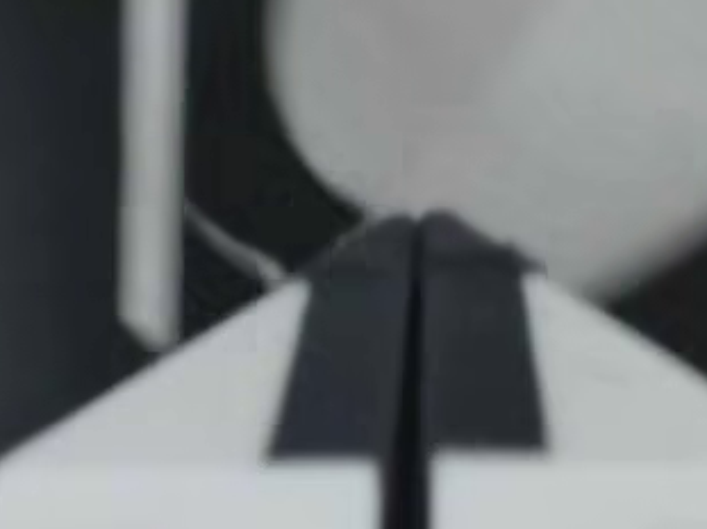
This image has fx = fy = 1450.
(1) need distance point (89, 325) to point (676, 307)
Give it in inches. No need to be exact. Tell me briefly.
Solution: The 3D distance between point (89, 325) and point (676, 307) comes to 7in.
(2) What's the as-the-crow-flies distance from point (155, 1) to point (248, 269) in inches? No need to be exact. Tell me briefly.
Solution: Straight-line distance, point (155, 1) to point (248, 269): 3in.
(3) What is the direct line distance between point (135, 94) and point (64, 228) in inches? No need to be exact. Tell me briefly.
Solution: Measured point to point, point (135, 94) and point (64, 228) are 2in apart.
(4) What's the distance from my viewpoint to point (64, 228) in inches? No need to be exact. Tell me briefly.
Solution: The picture puts point (64, 228) at a depth of 17in.
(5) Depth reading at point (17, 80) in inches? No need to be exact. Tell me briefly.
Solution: From the lens, point (17, 80) is about 17in away.
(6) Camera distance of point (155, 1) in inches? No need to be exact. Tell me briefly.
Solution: The z-distance from the camera to point (155, 1) is 17in.
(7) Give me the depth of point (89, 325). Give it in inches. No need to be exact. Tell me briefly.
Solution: Looking through the camera, point (89, 325) is about 16in away.
